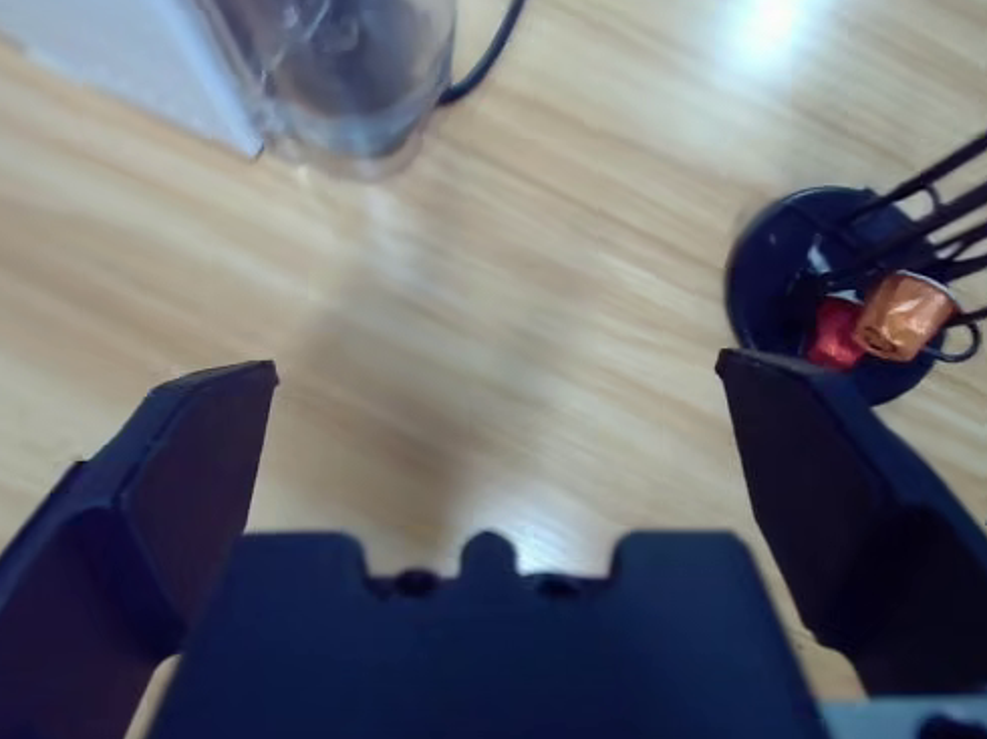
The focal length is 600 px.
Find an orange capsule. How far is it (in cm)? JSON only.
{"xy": [909, 305], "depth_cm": 22.3}
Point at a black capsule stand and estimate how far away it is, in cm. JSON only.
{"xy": [824, 242], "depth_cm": 29.0}
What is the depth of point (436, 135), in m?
0.296
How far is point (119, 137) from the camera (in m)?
0.285
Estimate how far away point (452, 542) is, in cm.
27.3
